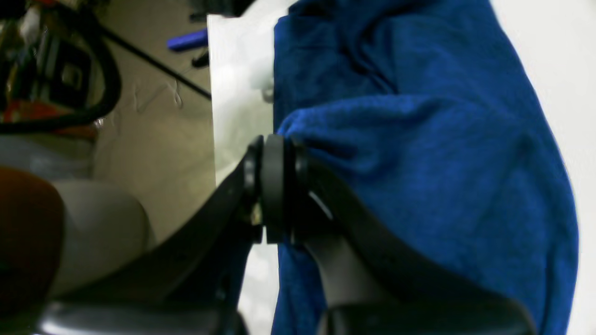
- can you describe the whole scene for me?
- A dark gripper reaches down over a crumpled blue cloth on a white surface. Off to the left, past the table edge, there's a beige floor with dark cables and a reddish-brown rounded object. The view is tilted and a bit blurry.
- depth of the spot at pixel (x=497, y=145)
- ~0.140 m.
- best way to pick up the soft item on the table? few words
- Pinch a raised fold, lift gently
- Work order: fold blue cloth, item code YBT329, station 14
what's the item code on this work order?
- YBT329
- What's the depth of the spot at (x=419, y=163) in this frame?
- ~0.154 m.
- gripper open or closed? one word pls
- Closed
